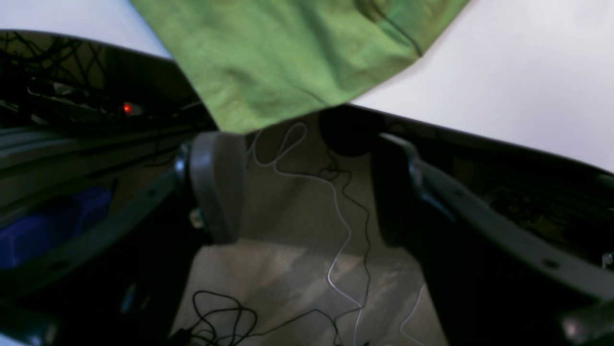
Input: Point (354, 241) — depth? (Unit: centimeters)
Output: About 100 cm
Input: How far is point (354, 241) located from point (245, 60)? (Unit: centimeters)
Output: About 94 cm
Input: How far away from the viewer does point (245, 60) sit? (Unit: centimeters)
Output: About 15 cm
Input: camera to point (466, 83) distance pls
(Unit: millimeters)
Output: About 168 mm
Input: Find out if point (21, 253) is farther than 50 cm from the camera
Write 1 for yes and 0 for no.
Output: 0
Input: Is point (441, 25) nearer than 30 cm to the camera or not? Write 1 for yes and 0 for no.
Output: 1
